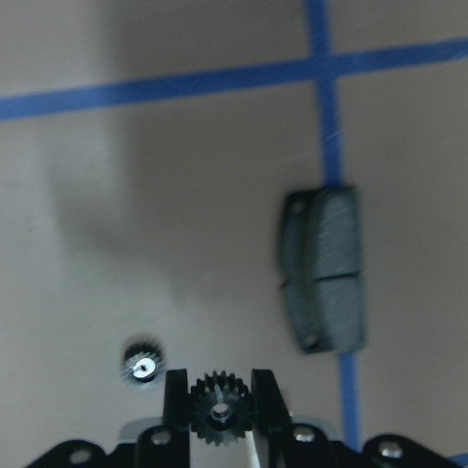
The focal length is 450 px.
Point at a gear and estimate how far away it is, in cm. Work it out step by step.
Pixel: (221, 397)
Opposite edges: (194, 409), (252, 407)
Span in pixels = √((252 − 194)² + (409 − 407)²) = 58 px
Real span ≈ 1.7 cm
Distance from the camera = focal length × real span / span in pixels = 450 × 1.7 / 58 = 13.2 cm
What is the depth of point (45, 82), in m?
0.20
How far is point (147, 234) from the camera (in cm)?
22.1
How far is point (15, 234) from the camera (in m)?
0.21
